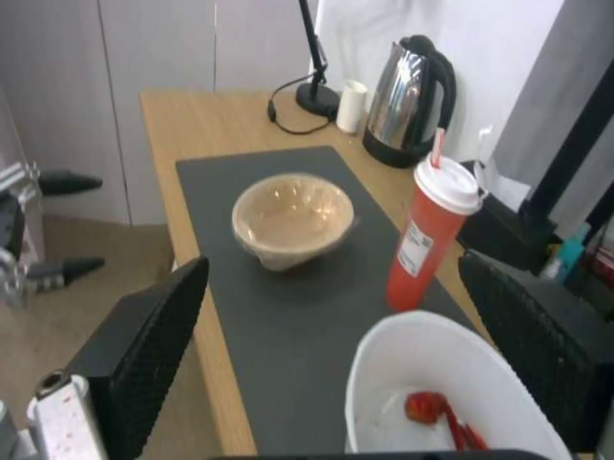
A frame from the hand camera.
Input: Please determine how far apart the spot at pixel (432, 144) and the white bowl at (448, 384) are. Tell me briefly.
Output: 0.496 m
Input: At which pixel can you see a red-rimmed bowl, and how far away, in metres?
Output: I can't see the red-rimmed bowl here.
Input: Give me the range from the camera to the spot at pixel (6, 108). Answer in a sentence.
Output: The spot at pixel (6, 108) sits about 1.179 m away.
